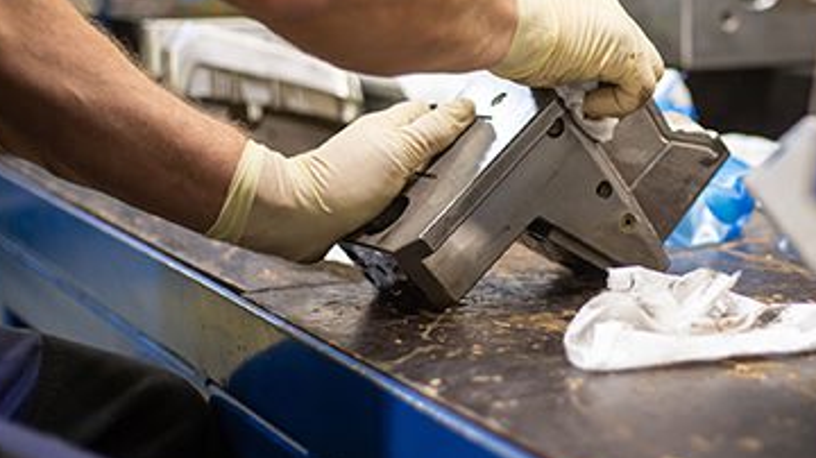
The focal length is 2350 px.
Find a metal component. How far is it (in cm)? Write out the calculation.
Position in the image: (538, 198)
Endpoints: (347, 248), (724, 148)
Span in pixels = √((724 - 347)² + (248 - 148)²) = 390 px
Real span ≈ 23.4 cm
Depth = focal length · real span / span in pixels = 2350 · 23.4 / 390 = 141.0 cm
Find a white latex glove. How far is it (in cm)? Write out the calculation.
Position in the image: (334, 180)
Endpoints: (209, 236), (474, 107)
Span in pixels = √((474 - 209)² + (236 - 107)²) = 295 px
Real span ≈ 18.2 cm
Depth = focal length · real span / span in pixels = 2350 · 18.2 / 295 = 145.0 cm
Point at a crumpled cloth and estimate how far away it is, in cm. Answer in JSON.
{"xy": [692, 323], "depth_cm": 127.8}
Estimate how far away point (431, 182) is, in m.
1.422
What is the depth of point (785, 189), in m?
1.133
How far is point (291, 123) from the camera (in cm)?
175.4
